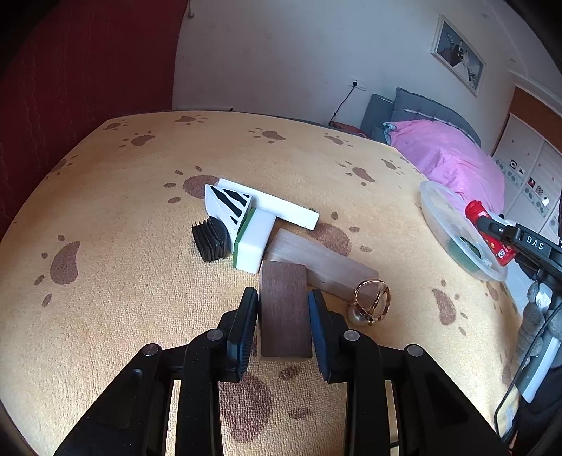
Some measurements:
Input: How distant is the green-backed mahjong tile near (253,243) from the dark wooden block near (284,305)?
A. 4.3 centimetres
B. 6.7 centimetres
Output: A
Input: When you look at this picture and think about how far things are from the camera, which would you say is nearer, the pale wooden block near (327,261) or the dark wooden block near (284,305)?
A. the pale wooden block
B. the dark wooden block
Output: B
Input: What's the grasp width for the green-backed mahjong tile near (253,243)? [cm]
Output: 1.9 centimetres.
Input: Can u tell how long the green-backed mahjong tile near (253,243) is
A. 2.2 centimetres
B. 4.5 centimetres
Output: B
